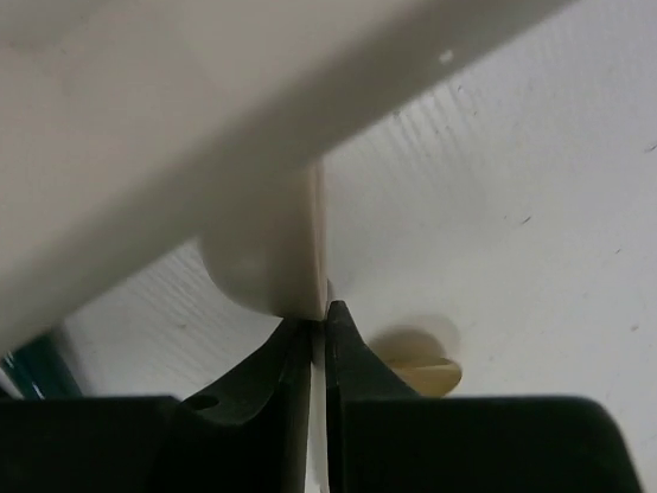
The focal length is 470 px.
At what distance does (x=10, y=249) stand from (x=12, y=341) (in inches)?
1.28

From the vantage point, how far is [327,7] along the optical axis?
0.363 ft

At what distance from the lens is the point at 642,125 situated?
13.9 cm

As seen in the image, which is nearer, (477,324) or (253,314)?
(253,314)

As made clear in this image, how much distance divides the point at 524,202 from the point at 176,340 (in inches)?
4.75

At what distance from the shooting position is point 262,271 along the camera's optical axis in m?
0.142

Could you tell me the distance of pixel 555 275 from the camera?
16.7cm

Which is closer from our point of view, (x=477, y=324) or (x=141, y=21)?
(x=141, y=21)

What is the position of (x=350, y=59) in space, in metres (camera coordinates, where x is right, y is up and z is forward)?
(0.005, 0.047, 0.117)

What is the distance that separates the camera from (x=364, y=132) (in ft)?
0.413

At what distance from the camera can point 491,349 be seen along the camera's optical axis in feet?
0.600

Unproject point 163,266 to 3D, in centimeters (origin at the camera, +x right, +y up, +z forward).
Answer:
(-4.8, -0.6, 13.7)

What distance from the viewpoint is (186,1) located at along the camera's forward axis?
0.343ft

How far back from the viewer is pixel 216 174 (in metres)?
0.127

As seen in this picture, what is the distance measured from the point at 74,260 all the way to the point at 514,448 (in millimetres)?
133

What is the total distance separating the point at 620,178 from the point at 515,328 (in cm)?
6.6

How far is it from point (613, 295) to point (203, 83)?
0.544 ft

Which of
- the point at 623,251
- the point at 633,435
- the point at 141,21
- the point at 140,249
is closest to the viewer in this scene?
the point at 141,21

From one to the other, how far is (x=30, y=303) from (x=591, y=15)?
17.4 cm

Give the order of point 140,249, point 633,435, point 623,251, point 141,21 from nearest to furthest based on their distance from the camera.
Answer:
point 141,21, point 140,249, point 623,251, point 633,435

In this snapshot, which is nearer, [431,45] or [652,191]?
[431,45]

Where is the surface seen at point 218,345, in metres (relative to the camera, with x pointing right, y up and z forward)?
(-0.037, -0.033, 0.157)

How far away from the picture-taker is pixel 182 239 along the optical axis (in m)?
0.135
